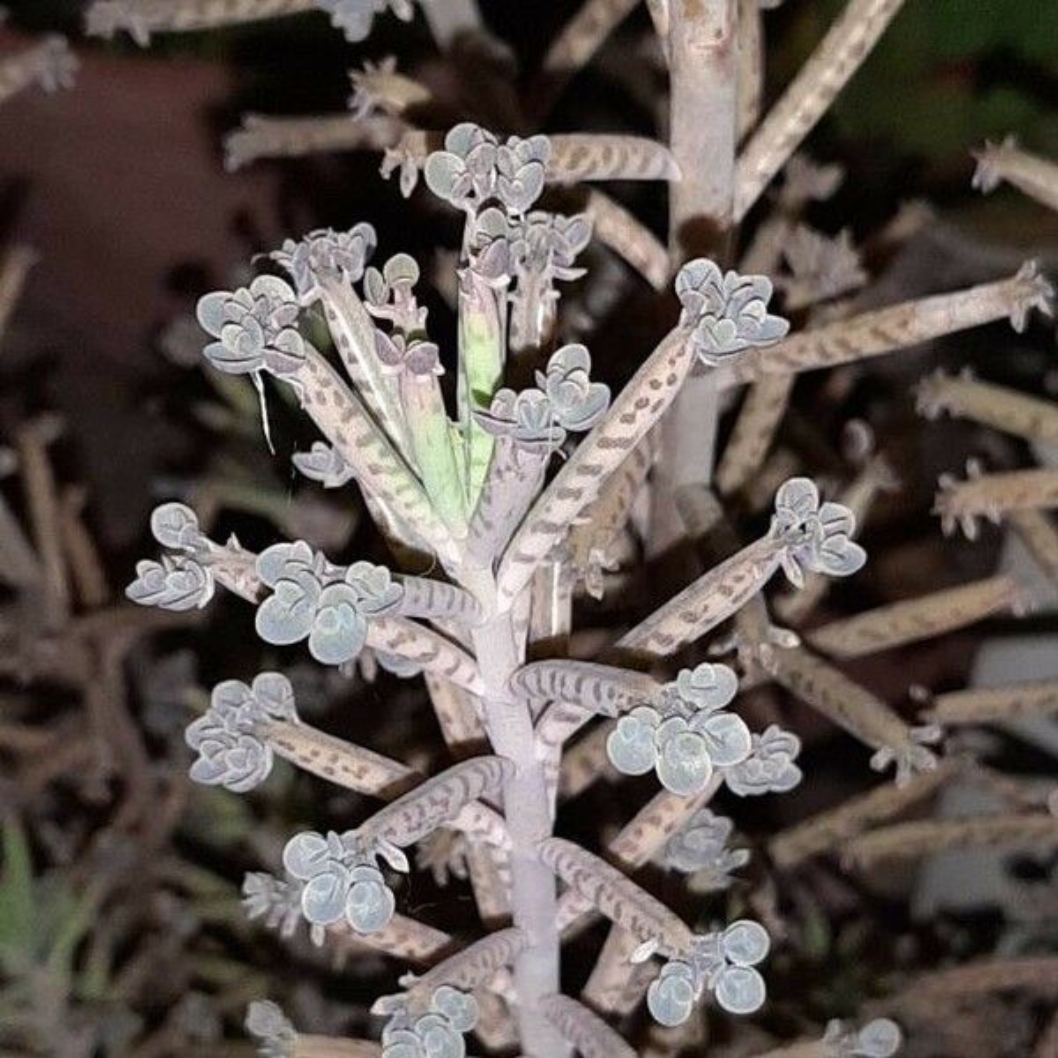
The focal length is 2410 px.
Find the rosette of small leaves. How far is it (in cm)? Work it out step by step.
Location: (321, 602)
Opposite edges: (261, 582), (392, 609)
Size in pixels = √((392 - 261)² + (609 - 582)²) = 134 px
Real size ≈ 1.5 cm
Distance = focal length × real size / size in pixels = 2410 × 1.5 / 134 = 27.0 cm
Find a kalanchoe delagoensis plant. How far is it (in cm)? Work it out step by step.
Location: (475, 593)
Opposite edges: (447, 141), (524, 1051)
Size in pixels = √((524 - 447)² + (1051 - 141)²) = 913 px
Real size ≈ 10.8 cm
Distance = focal length × real size / size in pixels = 2410 × 10.8 / 913 = 28.5 cm
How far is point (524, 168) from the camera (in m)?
0.282
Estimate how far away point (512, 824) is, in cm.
31.5
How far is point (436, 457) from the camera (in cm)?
28.4
